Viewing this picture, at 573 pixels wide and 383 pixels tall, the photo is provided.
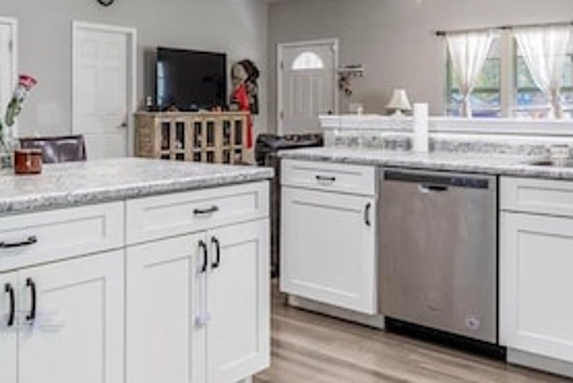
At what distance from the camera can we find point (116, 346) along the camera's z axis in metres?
2.09

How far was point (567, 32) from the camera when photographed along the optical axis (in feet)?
24.0

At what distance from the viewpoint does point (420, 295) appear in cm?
334

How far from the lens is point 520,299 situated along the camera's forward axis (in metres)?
3.05

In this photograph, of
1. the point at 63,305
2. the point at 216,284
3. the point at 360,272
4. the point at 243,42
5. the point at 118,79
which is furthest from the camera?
the point at 243,42

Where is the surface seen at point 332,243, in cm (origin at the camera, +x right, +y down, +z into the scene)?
(23, 26, 359)

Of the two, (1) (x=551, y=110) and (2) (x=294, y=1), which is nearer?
(1) (x=551, y=110)

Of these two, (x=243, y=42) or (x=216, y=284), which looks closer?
(x=216, y=284)

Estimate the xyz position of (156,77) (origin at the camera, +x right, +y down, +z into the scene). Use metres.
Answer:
(-1.56, -1.36, 7.64)

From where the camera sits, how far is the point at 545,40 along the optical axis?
7.49m

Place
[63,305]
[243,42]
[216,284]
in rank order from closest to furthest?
[63,305] < [216,284] < [243,42]

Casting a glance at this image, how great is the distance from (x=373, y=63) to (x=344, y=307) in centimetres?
551

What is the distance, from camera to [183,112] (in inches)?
304

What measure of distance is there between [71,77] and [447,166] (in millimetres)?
4831

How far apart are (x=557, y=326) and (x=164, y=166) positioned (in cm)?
177

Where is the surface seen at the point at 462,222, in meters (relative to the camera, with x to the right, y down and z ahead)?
(0.79, 0.13, 3.16)

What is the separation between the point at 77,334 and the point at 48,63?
523 centimetres

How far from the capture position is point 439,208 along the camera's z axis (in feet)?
10.5

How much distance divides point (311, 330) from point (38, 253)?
1959mm

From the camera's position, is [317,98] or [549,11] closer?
[549,11]

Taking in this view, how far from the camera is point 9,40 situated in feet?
20.1

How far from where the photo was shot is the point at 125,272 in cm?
210

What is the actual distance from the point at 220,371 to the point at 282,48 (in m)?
7.37
